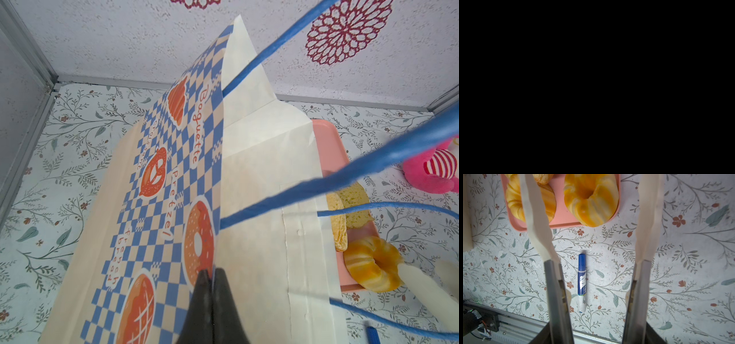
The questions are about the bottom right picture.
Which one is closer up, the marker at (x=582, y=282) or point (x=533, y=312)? The marker at (x=582, y=282).
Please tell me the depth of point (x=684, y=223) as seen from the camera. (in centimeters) Approximately 15.8 centimeters.
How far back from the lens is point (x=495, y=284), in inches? Approximately 12.3 inches.
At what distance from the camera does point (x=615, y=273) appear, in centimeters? Approximately 20.2 centimeters.
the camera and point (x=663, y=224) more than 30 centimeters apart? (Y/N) N.
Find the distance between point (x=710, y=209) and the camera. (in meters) Approximately 0.147 meters.
